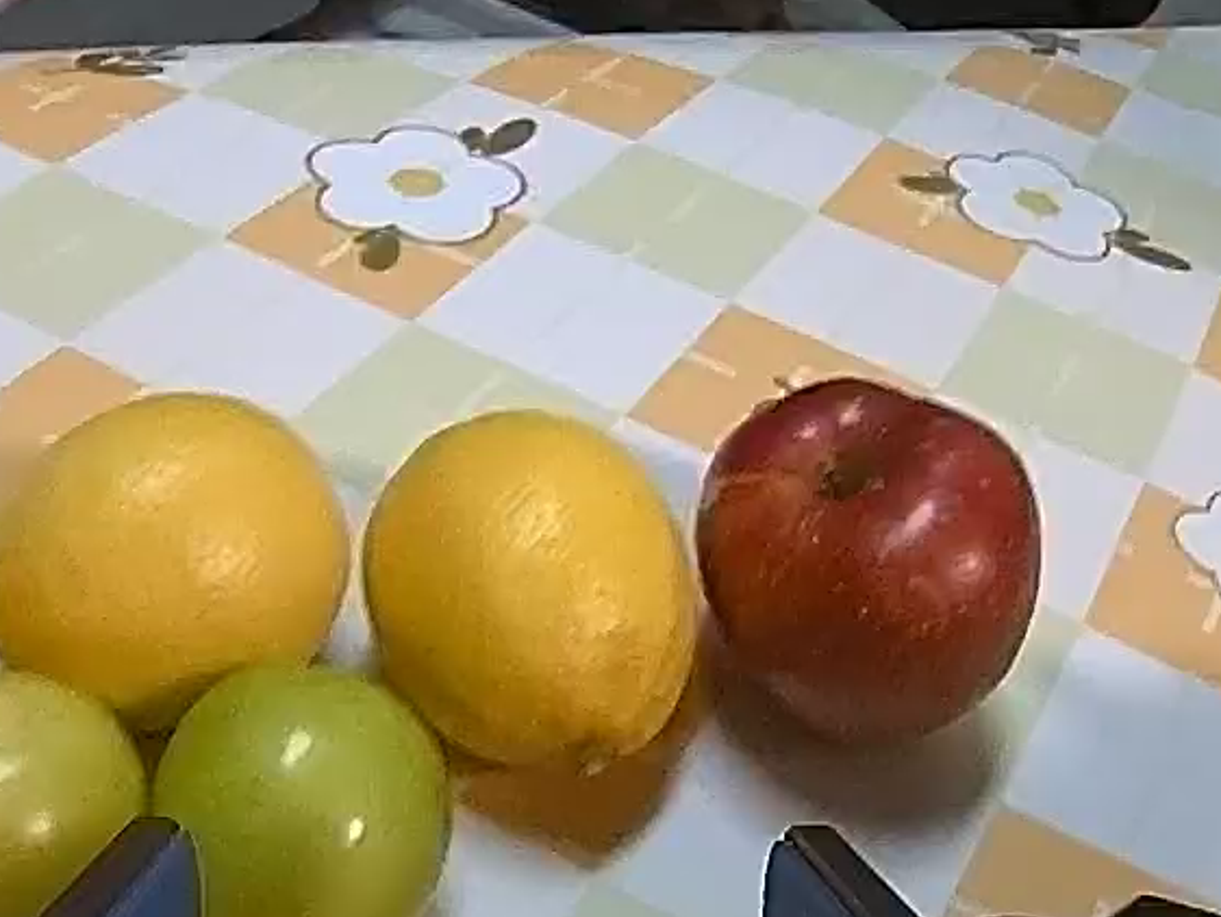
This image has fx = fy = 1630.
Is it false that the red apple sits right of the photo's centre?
no
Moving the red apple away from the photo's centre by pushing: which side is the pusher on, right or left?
left
